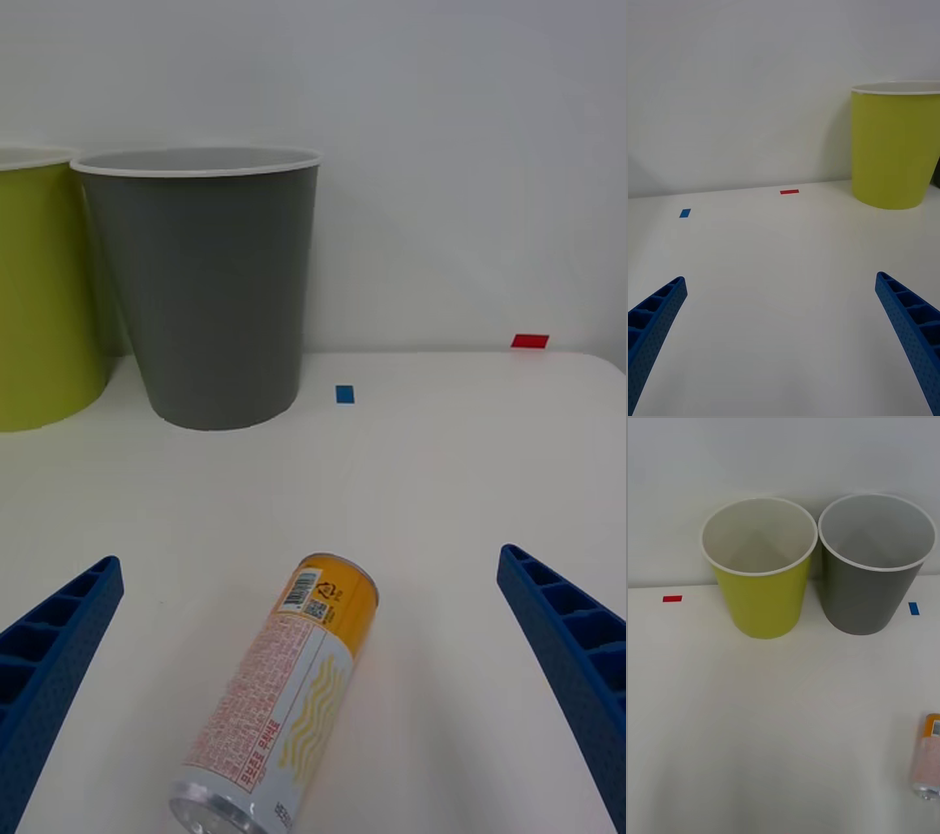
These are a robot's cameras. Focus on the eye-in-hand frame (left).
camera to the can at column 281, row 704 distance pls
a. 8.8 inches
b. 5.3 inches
a
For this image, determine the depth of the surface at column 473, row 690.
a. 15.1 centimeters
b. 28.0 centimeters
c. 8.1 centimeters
b
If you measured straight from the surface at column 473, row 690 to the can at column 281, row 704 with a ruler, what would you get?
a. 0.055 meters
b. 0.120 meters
b
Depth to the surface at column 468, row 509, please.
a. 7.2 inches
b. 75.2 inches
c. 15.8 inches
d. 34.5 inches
c
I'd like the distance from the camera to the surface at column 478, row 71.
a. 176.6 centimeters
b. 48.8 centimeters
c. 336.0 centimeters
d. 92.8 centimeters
b
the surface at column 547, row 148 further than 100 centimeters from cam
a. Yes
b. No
b
